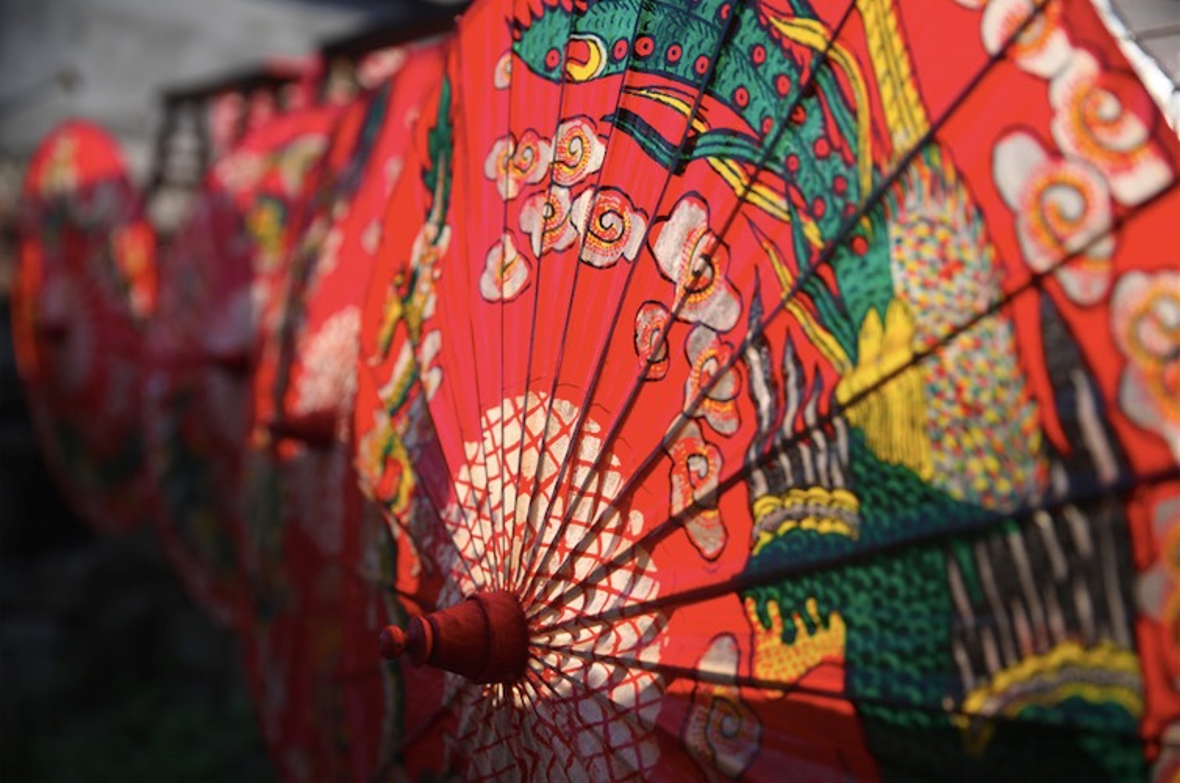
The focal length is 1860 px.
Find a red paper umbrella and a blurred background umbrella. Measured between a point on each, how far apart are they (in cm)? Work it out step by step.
Red paper umbrella: pixel (219, 349), depth ≈ 282.5 cm
Blurred background umbrella: pixel (85, 319), depth ≈ 374.1 cm
Difference in the image plane ≈ 45.9 cm
Depth difference = 374.1 - 282.5 = 91.6 cm
Straight-line distance = √(difference in the image plane² + depth difference²) = √(45.9² + 91.6²) = 102.5 cm
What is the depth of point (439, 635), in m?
1.49
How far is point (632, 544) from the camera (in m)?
1.47
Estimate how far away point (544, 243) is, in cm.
157.3
